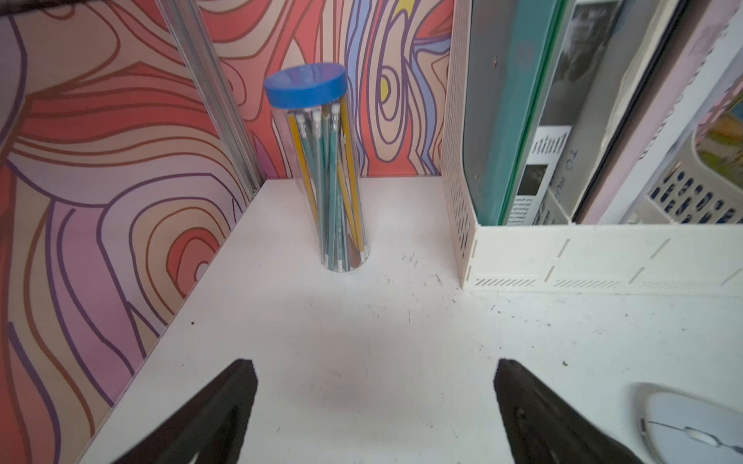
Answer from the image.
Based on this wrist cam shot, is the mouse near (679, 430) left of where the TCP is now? No
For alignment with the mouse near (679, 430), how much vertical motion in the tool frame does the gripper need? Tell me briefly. Target offset 0.112 m down.
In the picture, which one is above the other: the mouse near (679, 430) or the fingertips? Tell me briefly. The fingertips appear above the mouse near (679, 430) in the picture.
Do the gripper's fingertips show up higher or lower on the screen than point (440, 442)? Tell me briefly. In the photo, the gripper's fingertips appear higher than point (440, 442).
